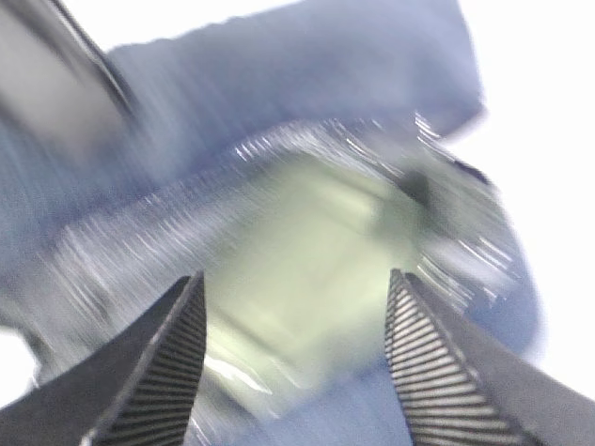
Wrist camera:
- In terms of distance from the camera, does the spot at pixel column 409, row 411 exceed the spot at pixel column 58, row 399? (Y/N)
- Y
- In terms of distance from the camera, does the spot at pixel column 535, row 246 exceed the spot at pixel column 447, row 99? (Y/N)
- N
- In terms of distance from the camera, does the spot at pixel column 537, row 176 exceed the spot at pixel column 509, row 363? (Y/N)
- Y
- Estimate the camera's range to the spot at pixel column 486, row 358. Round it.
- 8 cm
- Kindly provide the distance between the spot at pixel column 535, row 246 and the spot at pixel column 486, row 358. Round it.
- 26 cm
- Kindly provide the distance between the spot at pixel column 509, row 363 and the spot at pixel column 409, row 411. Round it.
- 3 cm
